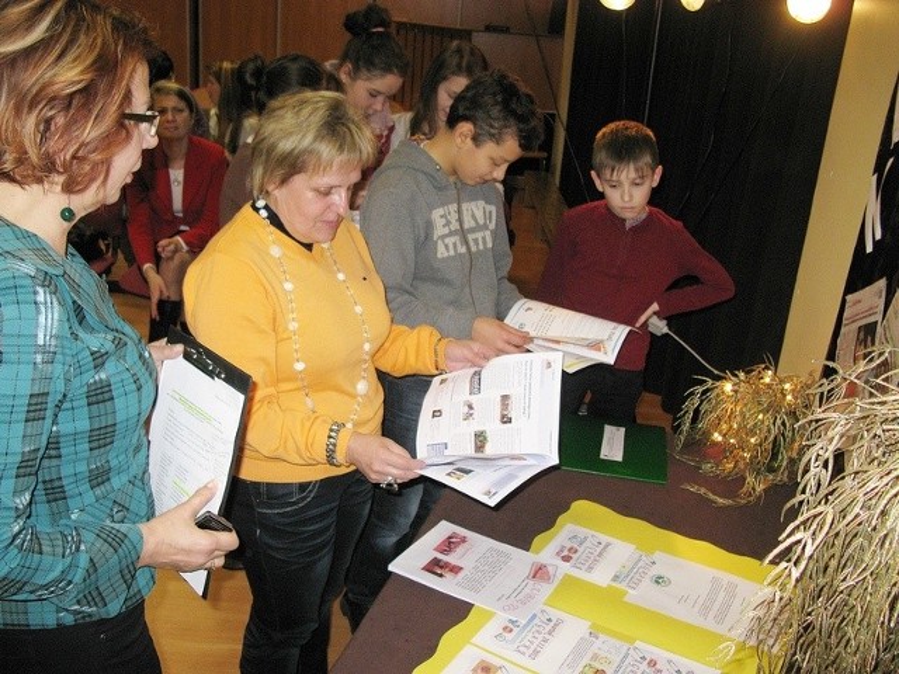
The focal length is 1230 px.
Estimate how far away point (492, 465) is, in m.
2.052
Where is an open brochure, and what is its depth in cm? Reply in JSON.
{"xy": [492, 424], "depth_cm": 207.5}
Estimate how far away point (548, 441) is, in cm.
201.5
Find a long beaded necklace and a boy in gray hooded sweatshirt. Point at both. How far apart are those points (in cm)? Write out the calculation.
Long beaded necklace: pixel (295, 322), depth ≈ 209.7 cm
Boy in gray hooded sweatshirt: pixel (438, 277), depth ≈ 257.5 cm
Offset in the image plane ≈ 26.0 cm
Depth offset = 257.5 - 209.7 = 47.8 cm
Total distance = √(offset in the image plane² + depth offset²) = √(26.0² + 47.8²) = 54.4 cm
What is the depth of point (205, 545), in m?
1.788
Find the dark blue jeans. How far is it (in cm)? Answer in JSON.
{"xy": [391, 507], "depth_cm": 272.0}
